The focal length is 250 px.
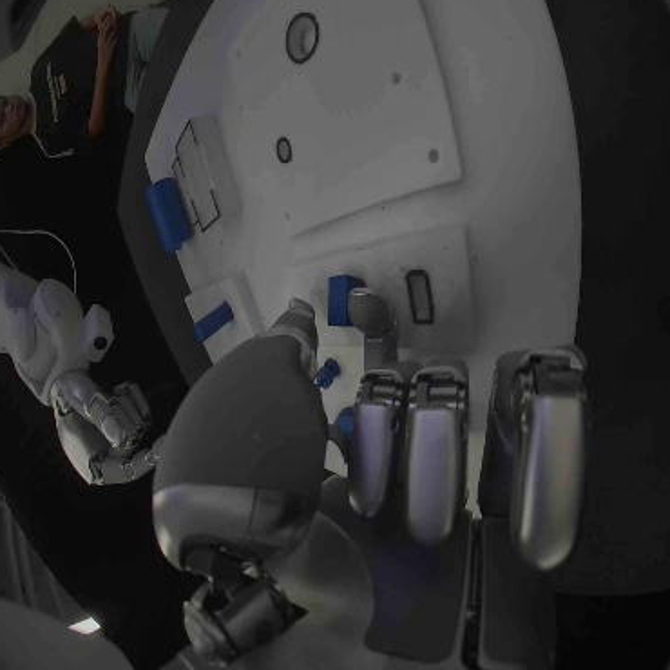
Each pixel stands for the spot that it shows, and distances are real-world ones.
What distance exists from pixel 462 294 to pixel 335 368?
0.370ft

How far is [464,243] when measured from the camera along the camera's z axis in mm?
96

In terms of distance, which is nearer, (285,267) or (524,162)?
(524,162)

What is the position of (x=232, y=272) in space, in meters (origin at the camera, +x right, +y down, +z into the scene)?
(-0.097, -0.047, 0.220)

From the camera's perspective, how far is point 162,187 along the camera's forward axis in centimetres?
19.8

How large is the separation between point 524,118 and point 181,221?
11.14 inches

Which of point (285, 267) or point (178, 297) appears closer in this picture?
point (285, 267)

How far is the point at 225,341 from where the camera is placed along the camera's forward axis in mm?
267

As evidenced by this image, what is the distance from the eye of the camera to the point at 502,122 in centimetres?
7.1

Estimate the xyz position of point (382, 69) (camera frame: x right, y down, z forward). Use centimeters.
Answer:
(2.0, -9.0, 8.0)

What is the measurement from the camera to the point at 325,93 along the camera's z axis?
9.8 centimetres

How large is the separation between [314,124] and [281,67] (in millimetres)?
35

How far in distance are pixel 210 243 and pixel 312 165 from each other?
6.00 inches

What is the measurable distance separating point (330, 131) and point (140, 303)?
0.762 metres

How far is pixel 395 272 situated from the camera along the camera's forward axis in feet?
0.398

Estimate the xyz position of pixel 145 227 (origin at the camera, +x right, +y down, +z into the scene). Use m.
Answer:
(-0.335, -0.153, 0.346)

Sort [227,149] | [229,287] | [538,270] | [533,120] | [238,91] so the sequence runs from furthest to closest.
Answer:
[229,287], [227,149], [238,91], [538,270], [533,120]

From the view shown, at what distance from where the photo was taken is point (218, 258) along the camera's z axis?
0.225 m

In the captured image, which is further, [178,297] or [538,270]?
[178,297]

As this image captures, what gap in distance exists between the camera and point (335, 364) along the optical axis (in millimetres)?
195

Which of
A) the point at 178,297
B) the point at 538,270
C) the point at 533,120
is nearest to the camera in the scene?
the point at 533,120

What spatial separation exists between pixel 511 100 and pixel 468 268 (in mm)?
62

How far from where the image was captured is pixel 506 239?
9.0 centimetres
